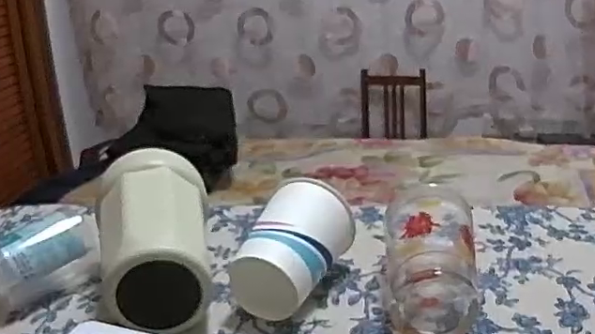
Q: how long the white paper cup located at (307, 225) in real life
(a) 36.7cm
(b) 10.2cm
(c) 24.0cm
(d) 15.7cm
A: b
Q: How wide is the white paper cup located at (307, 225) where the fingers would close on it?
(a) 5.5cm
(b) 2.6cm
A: a
